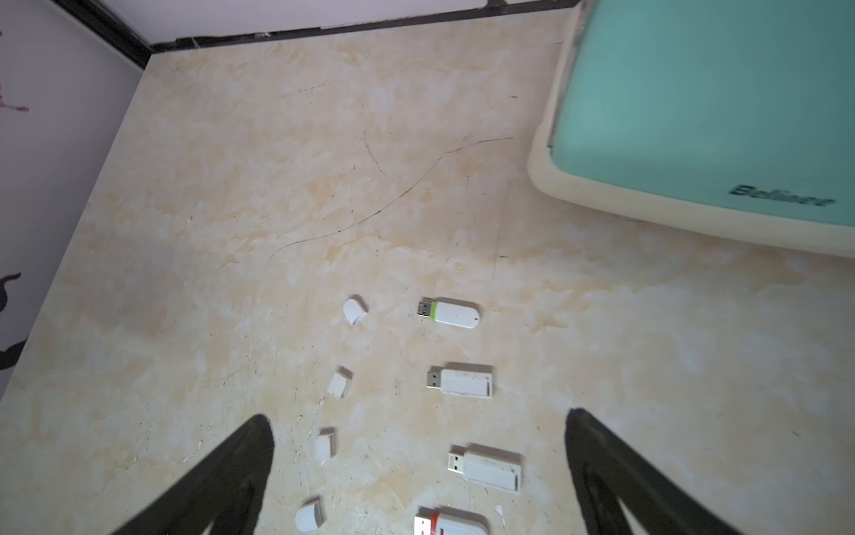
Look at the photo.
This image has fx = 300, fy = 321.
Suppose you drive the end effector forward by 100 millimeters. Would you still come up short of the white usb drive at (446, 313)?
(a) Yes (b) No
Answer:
a
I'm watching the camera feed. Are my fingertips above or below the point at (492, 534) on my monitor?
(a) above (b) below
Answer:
a
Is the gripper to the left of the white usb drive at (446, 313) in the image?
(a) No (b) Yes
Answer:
b
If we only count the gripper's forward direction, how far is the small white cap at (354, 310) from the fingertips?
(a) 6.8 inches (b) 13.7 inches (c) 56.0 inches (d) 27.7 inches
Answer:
a
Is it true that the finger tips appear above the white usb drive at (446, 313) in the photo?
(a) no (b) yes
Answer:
a
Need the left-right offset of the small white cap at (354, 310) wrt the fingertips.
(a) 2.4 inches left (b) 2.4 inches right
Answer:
a
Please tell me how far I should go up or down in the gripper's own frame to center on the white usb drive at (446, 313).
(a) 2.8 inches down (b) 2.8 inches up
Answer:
a
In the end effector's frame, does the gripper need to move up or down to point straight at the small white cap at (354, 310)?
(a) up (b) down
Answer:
b
